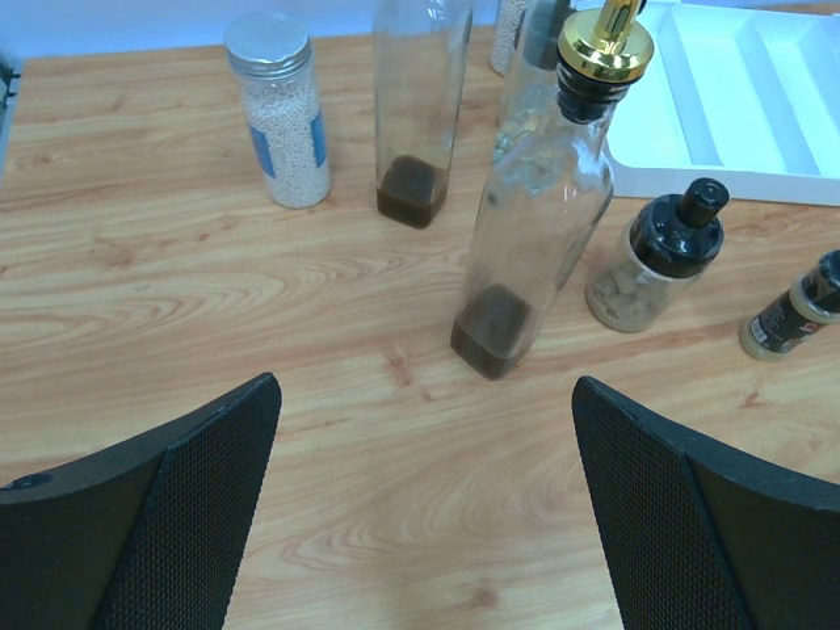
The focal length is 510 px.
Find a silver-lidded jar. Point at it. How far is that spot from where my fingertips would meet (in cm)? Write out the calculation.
Where the fingertips would meet: pixel (424, 389), depth ≈ 14.9 cm
Silver-lidded jar: pixel (269, 46), depth ≈ 34.6 cm
Forward = object depth − fingertip depth = 34.6 − 14.9 = 19.7 cm
Right of the fingertips ≈ -10.7 cm
Down from the fingertips ≈ -20.6 cm
Straight-line distance = √(forward² + right² + down²) = √(19.7² + (-10.7)² + (-20.6)²) = 30.4 cm
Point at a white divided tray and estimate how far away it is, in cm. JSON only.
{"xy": [733, 104], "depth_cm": 56.9}
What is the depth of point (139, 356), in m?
0.392
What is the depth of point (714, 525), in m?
0.076
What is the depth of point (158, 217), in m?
0.454
